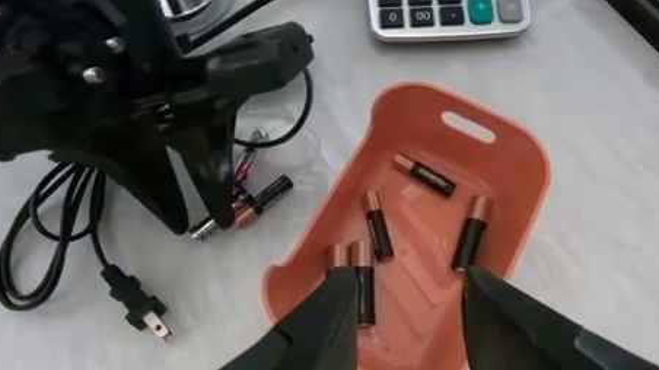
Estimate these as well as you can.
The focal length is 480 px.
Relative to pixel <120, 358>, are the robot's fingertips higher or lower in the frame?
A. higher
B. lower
A. higher

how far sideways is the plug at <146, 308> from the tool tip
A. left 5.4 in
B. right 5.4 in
A. left 5.4 in

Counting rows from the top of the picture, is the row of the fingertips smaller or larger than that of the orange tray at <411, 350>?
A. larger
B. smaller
B. smaller

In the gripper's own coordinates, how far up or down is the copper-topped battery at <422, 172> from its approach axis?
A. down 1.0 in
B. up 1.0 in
A. down 1.0 in

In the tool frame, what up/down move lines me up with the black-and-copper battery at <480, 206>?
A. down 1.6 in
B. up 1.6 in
A. down 1.6 in

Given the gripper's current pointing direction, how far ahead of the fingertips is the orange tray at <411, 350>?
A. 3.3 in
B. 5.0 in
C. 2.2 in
B. 5.0 in

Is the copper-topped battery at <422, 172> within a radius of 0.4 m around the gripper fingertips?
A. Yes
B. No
A. Yes

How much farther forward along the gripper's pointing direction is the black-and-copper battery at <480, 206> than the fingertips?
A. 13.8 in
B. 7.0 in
B. 7.0 in

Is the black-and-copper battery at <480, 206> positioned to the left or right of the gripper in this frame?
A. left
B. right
B. right

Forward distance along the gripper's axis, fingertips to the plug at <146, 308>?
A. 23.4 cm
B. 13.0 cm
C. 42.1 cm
B. 13.0 cm

